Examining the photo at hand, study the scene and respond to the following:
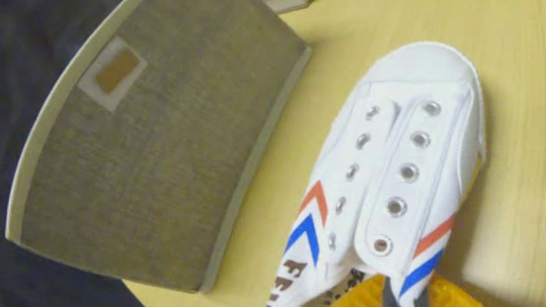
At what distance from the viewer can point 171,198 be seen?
238 millimetres

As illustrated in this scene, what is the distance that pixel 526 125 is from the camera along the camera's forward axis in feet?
0.501

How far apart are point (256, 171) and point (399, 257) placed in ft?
0.620

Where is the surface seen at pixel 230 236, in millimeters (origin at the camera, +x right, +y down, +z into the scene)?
(-42, 81, 281)

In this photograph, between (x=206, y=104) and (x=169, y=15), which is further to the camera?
(x=206, y=104)

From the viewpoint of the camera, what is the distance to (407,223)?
12.2 cm

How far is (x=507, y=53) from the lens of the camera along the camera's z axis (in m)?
0.179

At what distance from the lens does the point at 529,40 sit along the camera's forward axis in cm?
17.0

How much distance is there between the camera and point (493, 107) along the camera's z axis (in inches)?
6.83

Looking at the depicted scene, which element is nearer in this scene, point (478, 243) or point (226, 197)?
point (478, 243)

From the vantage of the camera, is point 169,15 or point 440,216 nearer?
point 440,216

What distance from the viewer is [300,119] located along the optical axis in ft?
0.941

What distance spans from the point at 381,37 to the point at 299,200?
183mm

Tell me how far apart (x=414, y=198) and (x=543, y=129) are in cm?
11.0

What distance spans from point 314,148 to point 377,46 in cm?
12.1

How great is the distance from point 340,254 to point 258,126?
18.4cm

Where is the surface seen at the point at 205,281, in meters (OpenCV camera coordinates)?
(-0.069, 0.124, 0.264)

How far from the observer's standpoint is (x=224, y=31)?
9.79 inches

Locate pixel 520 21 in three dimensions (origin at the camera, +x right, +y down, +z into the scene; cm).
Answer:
(18.4, -12.7, 18.1)

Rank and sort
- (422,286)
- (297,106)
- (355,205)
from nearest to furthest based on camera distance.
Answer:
(422,286), (355,205), (297,106)

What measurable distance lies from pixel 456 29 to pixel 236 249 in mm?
284

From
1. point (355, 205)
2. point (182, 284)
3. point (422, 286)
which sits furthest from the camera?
point (182, 284)

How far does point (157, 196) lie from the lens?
23.0cm
